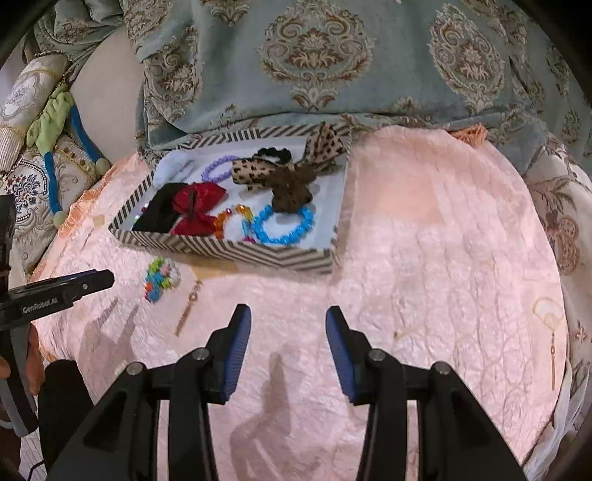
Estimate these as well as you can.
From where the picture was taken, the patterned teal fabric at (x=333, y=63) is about 282 mm away.
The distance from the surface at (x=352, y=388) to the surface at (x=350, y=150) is 325 mm.
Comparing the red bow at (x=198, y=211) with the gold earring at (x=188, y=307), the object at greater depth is the red bow.
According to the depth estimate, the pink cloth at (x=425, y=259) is 181 mm from the camera.
